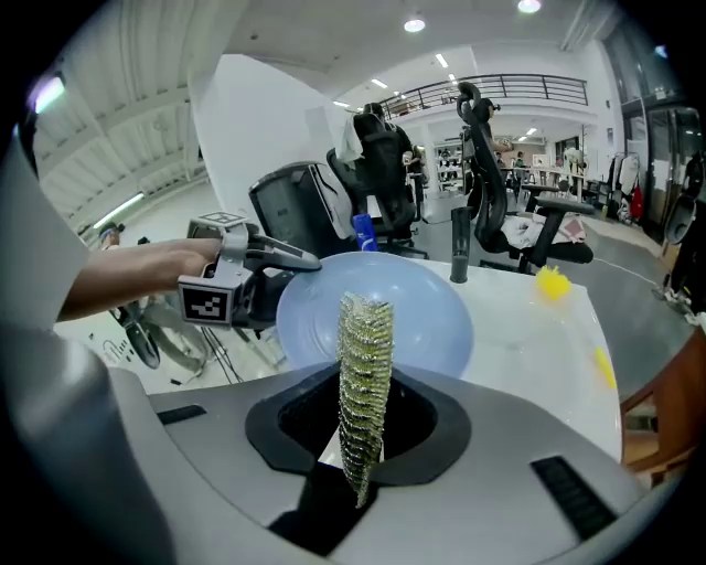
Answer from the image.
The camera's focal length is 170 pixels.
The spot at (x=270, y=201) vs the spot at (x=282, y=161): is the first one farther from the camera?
No
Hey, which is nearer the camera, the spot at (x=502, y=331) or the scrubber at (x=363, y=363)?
The scrubber at (x=363, y=363), I think.
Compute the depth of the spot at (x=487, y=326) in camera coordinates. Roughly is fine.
About 28 centimeters from the camera.
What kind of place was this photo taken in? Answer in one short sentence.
It is a bright, open indoor workspace with office chairs and a white table.
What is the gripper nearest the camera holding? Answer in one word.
Scrubber
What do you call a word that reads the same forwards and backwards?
A palindrome
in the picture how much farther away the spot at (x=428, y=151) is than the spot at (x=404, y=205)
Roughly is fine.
Roughly 302 centimeters farther from the camera.
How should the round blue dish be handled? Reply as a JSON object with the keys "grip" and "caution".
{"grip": "hold it firmly by the rim", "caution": "keep it steady and avoid dropping it"}
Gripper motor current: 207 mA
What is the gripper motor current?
207 mA
